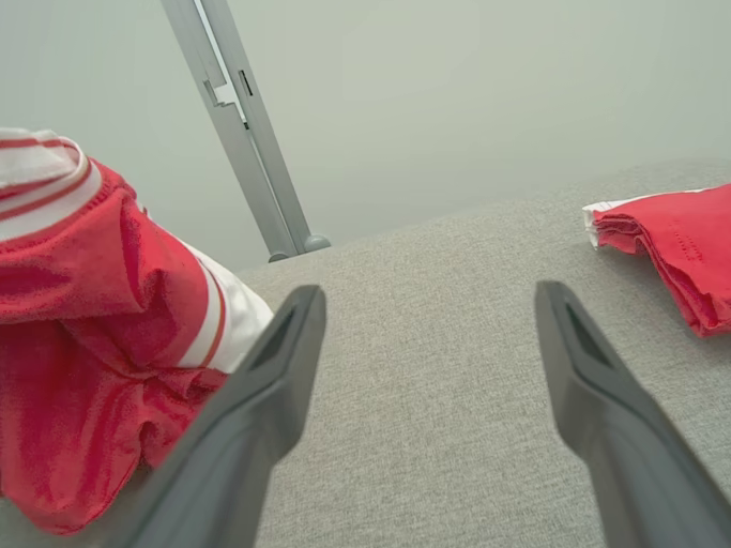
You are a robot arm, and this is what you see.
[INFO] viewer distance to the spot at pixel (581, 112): 76.5 cm.
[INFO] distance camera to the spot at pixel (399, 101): 74.9 cm.
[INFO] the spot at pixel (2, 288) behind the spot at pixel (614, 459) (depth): 14.4 cm.
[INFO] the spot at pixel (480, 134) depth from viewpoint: 77.5 cm.
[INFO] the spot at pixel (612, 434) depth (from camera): 7.3 cm.
